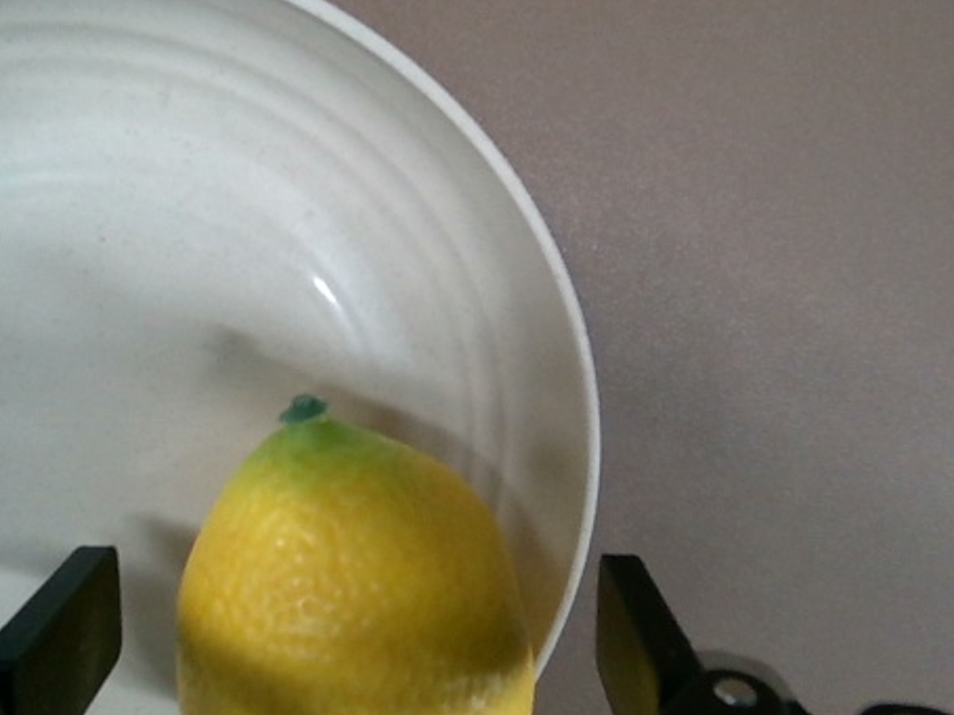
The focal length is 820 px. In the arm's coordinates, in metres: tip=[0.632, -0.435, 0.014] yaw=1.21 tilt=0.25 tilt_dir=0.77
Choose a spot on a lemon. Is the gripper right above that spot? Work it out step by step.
Lemon: pixel (357, 602)
Where the gripper would land: (360, 593)
Error right in the picture: about -0.007 m
Error up in the picture: about 0.024 m
Picture right, in the arm's axes = (cos(yaw), sin(yaw)) = (cos(1.21), sin(1.21)) = (0.353, 0.936)
Picture up, in the arm's axes = (-sin(yaw), cos(yaw)) = (-0.936, 0.353)
Move = error right * picture right + error up * picture up = -0.007 * (0.353, 0.936) + 0.024 * (-0.936, 0.353) = (-0.025, 0.002) m
Target = tip + move = (0.632, -0.435) + (-0.025, 0.002) = (0.607, -0.433) m
Length of the move = sqrt((-0.025)^2 + 0.002^2) = 0.025 m
Lined up (within 0.02 m)? 0.025 >= 0.02, so no
